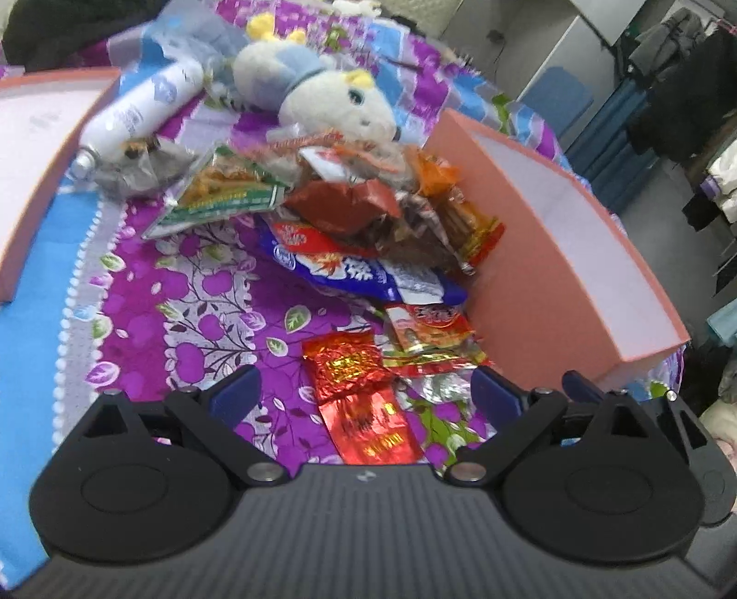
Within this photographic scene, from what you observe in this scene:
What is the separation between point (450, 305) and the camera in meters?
0.302

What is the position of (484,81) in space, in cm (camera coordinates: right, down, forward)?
(28.5, -51.0, 69.8)

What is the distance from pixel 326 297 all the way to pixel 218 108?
0.308m

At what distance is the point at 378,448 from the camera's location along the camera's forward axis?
0.203m

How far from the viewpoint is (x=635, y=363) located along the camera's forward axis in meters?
0.196

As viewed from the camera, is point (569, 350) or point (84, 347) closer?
point (84, 347)

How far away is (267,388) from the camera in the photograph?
207 mm

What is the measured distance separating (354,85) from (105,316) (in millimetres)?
323

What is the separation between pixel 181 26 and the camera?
1.030 ft

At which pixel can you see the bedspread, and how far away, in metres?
[194,295], 0.219 metres

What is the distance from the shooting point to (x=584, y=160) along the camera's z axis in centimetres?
203.8

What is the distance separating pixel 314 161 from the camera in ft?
0.960

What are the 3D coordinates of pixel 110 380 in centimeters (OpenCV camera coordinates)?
(-15.0, 5.3, 15.5)

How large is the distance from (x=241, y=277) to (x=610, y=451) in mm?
242

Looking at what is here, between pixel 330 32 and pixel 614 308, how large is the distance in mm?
660

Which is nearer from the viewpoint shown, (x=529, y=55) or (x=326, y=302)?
(x=326, y=302)

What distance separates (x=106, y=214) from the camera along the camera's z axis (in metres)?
0.222

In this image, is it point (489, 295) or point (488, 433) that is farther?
point (489, 295)
